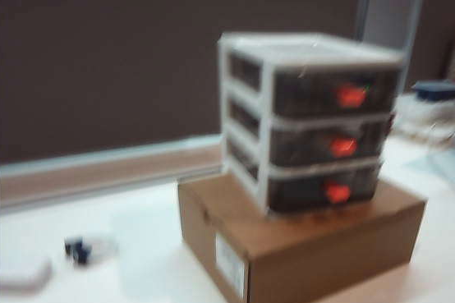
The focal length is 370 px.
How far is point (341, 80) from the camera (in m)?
0.323
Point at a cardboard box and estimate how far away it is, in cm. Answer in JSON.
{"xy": [271, 266], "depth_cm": 33.7}
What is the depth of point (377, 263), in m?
0.430
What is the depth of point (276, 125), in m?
0.328
